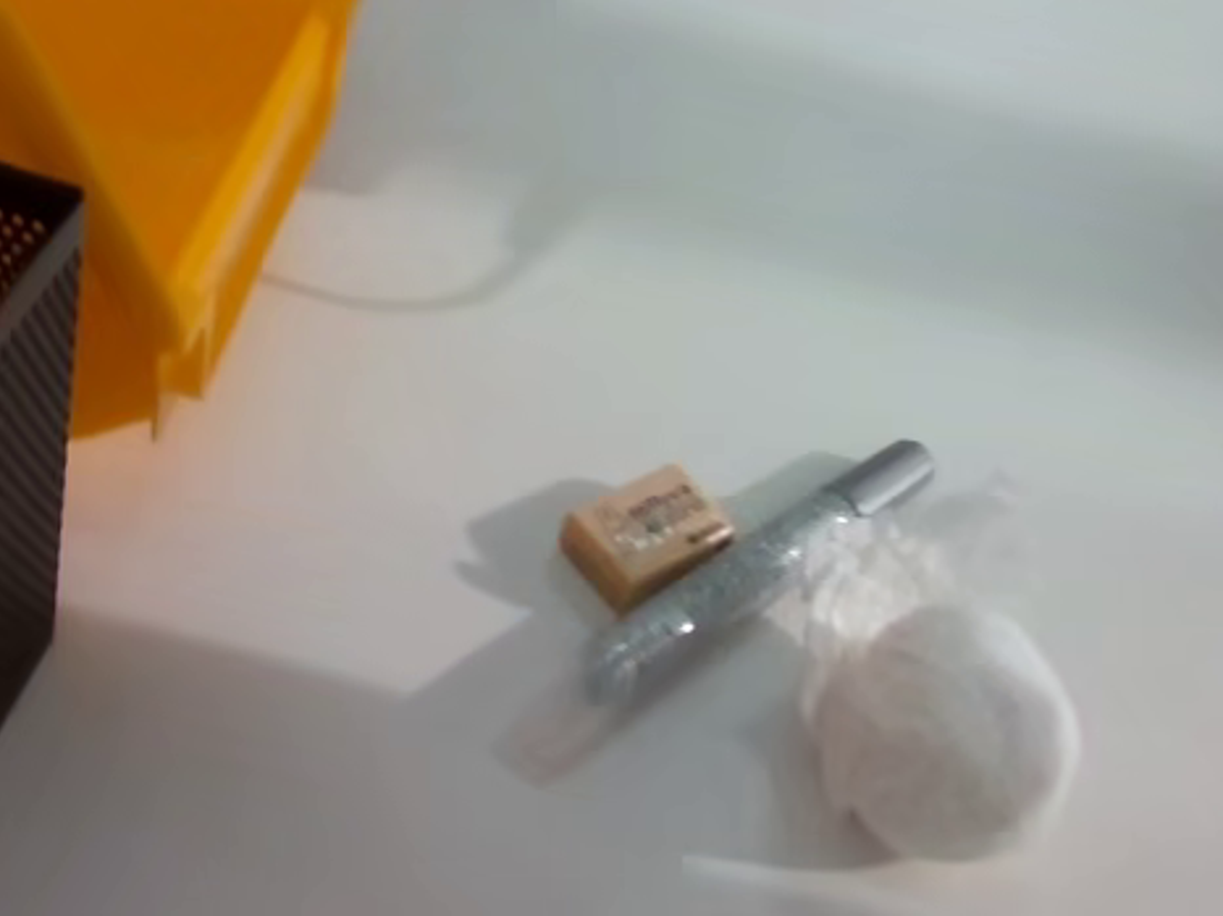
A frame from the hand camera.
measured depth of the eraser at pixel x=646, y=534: 34.3 centimetres
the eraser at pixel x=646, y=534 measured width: 2.2 centimetres
